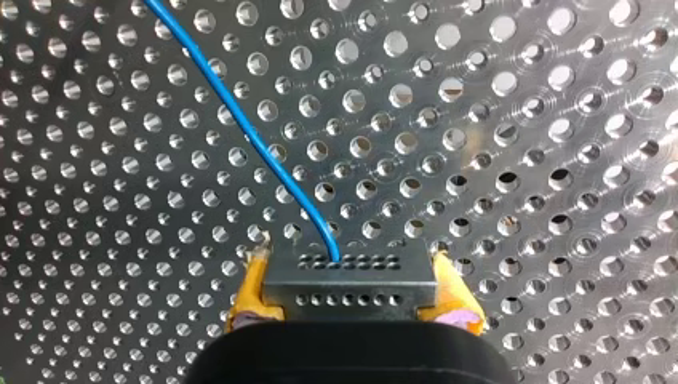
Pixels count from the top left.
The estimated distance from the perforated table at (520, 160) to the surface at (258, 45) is 11.9 centimeters.
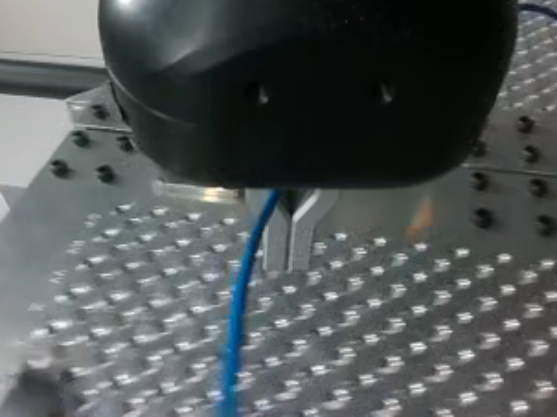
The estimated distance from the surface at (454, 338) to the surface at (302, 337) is 6.6 centimeters.
